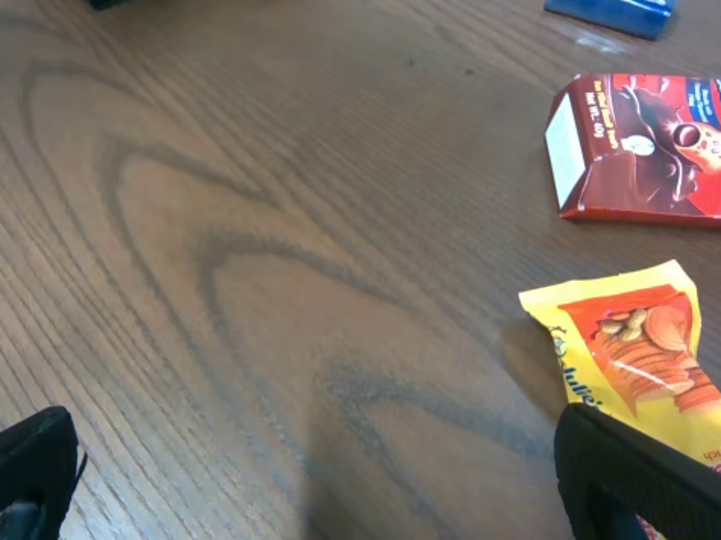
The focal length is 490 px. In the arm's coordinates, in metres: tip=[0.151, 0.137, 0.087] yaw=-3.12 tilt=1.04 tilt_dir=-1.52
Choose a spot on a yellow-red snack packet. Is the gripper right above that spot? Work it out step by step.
Yellow-red snack packet: at (621, 320)
Where the gripper would land: (320, 522)
Gap right in the image ≈ 0.115 m
Gap up in the image ≈ 0.065 m
Image right, in the arm's axes = (cos(yaw), sin(yaw)) = (cos(-3.12), sin(-3.12)) = (-1.000, -0.022)
Image up, in the arm's axes = (-sin(yaw), cos(yaw)) = (0.022, -1.000)
Move = gap right × image right + gap up × image up = 0.115 × (-1.000, -0.022) + 0.065 × (0.022, -1.000) = (-0.114, -0.068) m
Target = tip + move = (0.151, 0.137) + (-0.114, -0.068) = (0.037, 0.069) m
Length of the move = √((-0.114)² + (-0.068)²) = 0.133 m
Lined up (within 0.02 m)? 0.133 ≥ 0.02, so no
